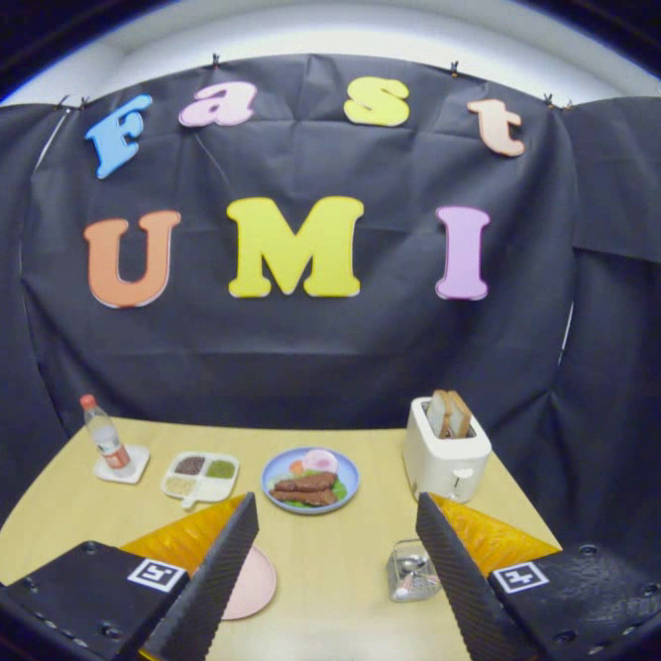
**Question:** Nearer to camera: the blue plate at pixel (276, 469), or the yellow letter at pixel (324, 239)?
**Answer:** blue plate

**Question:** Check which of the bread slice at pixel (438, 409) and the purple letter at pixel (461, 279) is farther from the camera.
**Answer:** purple letter

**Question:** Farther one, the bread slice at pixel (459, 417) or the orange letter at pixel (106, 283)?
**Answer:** orange letter

